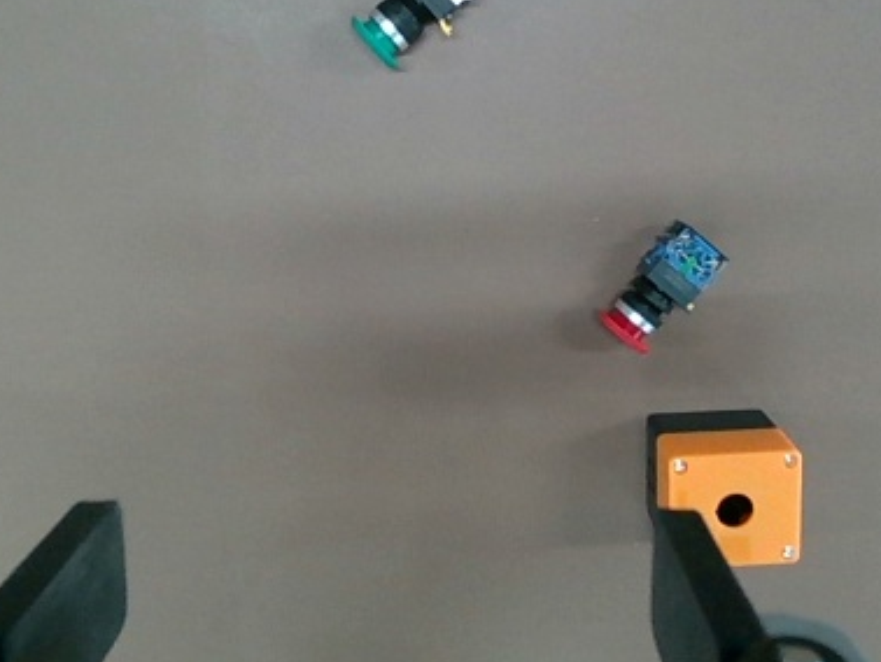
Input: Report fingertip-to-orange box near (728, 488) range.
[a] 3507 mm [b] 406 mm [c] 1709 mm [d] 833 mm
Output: b
